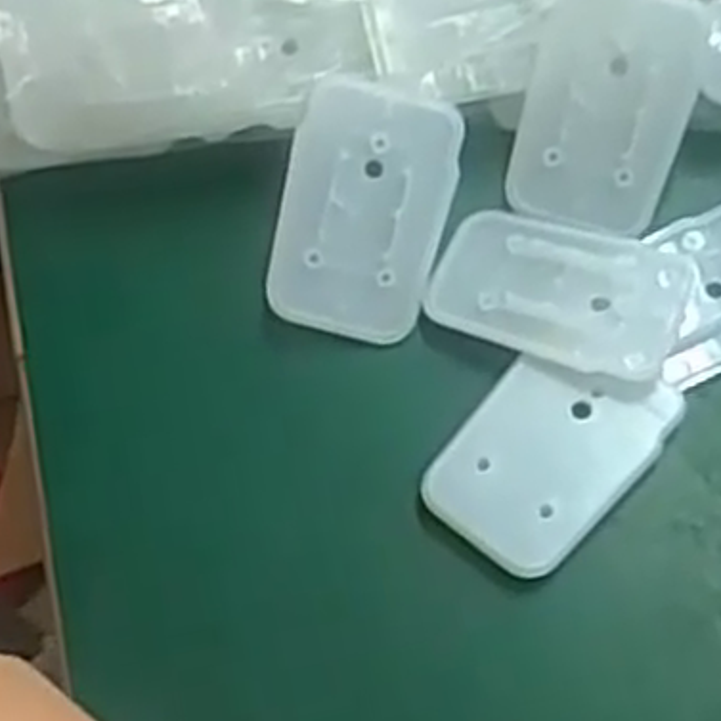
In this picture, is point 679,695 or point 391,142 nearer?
point 679,695

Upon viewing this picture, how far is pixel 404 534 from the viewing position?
0.367 metres

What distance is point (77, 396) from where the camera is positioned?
38.5 centimetres

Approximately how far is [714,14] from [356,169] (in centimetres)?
10.7

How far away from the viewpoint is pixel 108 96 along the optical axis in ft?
1.259

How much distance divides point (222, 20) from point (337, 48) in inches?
1.26

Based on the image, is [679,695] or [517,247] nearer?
[679,695]

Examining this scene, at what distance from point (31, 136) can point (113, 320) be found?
2.16 inches

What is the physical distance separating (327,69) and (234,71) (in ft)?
0.085

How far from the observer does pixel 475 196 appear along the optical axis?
0.399m

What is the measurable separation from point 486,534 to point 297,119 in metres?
0.128

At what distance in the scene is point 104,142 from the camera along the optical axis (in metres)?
0.392

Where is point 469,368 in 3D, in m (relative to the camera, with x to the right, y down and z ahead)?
(0.030, 0.002, 0.375)

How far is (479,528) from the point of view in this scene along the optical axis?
0.355 meters

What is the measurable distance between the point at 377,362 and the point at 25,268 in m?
0.105

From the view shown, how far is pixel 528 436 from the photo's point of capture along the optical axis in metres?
0.364

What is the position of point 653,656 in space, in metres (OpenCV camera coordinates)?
(0.075, 0.076, 0.348)

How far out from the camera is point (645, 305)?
37.4cm

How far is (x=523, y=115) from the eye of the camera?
1.300 ft

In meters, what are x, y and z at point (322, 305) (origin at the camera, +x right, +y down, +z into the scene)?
(-0.011, -0.015, 0.384)
